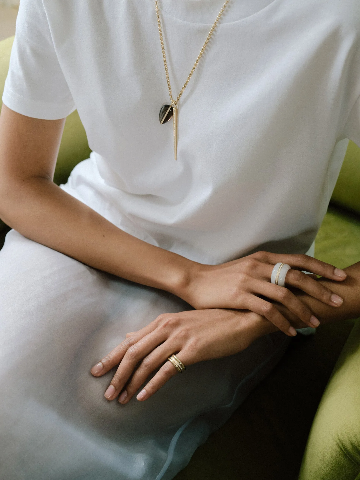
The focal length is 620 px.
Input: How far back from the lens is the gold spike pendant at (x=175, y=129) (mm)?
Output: Approximately 659 mm.
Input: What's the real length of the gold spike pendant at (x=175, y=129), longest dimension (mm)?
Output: close to 56 mm
